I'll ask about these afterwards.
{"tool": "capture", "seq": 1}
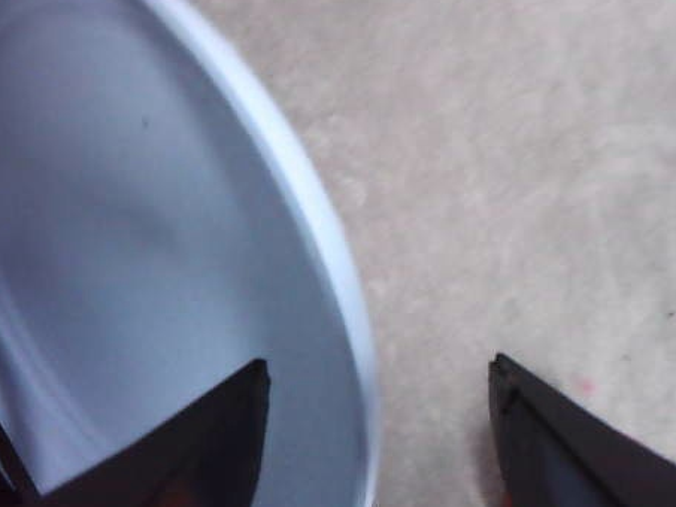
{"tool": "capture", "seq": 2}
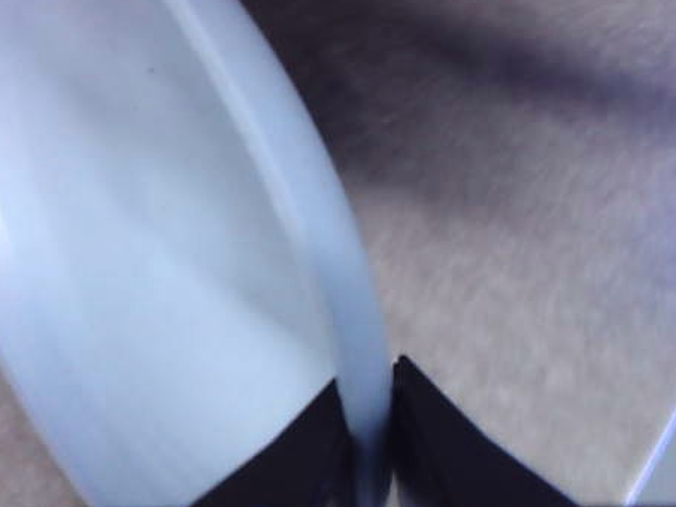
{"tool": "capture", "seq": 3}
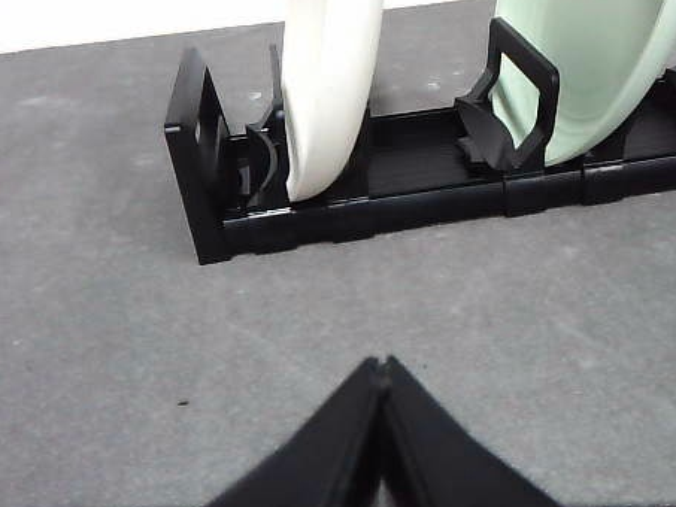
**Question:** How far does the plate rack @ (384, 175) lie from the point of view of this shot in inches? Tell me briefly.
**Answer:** The depth is 16.4 in.

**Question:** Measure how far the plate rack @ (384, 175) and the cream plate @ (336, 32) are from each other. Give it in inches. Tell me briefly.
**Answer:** Looks like 6.2 in.

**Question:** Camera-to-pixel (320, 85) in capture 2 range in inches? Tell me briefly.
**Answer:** I'd estimate 7.1 in.

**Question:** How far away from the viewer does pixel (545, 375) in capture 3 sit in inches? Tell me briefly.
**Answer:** Close to 10.7 in.

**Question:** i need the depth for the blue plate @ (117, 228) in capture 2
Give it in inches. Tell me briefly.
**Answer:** I'd say 8.0 in.

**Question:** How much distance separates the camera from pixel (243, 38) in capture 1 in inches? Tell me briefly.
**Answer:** It's 13.6 in away.

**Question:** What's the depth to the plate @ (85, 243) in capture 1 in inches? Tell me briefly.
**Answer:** The camera is 8.0 in from the plate @ (85, 243) in capture 1.

